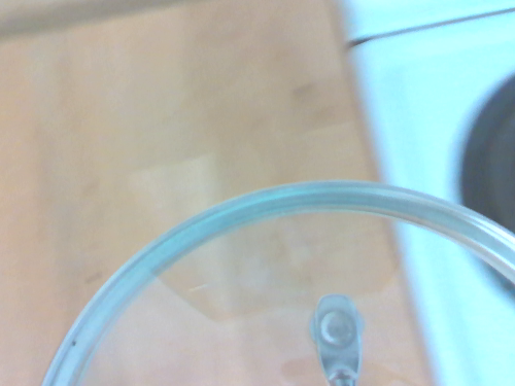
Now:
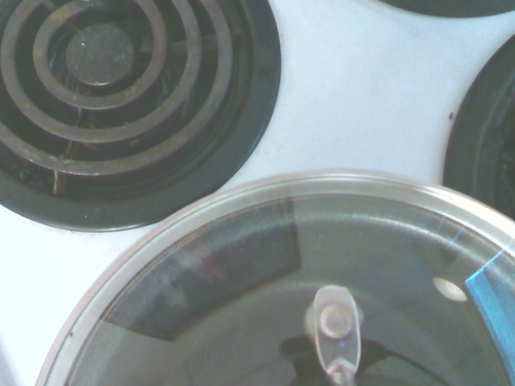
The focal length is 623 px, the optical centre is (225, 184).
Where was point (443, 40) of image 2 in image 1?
out of view
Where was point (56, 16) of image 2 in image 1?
out of view
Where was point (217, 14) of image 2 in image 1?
out of view
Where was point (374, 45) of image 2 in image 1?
out of view
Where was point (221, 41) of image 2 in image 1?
out of view
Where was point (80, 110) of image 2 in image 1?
out of view
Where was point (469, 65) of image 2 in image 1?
out of view
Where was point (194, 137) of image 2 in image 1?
out of view
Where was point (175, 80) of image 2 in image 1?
out of view
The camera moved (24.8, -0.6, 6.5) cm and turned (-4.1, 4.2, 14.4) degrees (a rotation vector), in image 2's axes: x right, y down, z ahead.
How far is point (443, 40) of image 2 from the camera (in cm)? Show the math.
In image 1: out of view, so can't triangulate
Estimated depth ≈ 33.6 cm
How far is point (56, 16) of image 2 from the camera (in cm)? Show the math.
In image 1: out of view, so can't triangulate
Estimated depth ≈ 33.0 cm
